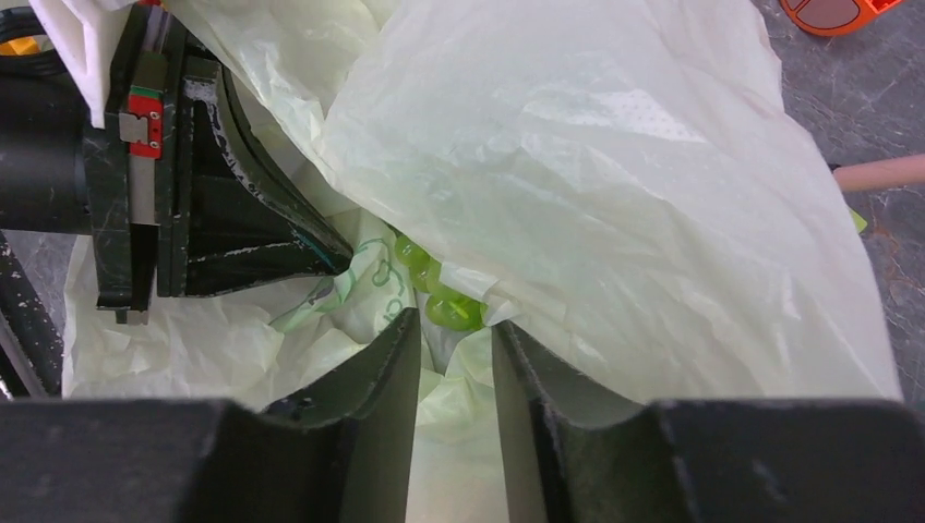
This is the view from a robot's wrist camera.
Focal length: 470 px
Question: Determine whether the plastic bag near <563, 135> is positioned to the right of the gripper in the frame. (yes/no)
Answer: Yes.

